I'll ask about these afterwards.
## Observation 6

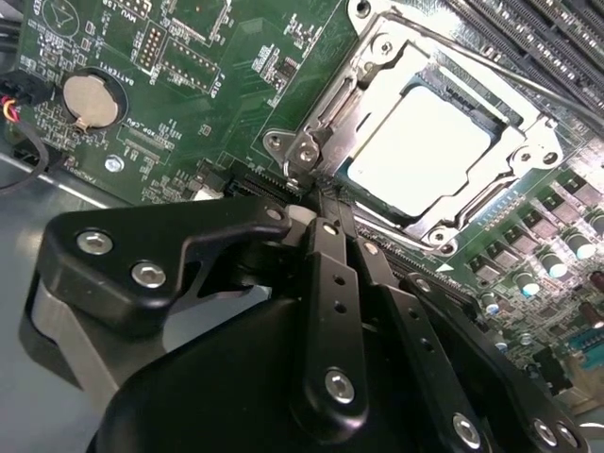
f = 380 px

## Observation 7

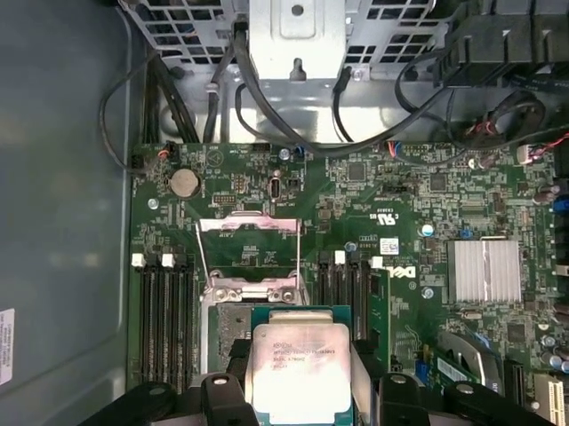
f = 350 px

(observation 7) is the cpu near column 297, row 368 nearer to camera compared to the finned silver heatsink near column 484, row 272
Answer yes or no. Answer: yes
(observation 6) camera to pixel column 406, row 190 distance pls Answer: Approximately 15.0 centimetres.
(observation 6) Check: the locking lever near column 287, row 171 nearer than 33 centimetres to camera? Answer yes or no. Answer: yes
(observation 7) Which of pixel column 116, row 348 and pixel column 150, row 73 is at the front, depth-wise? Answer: It's pixel column 116, row 348.
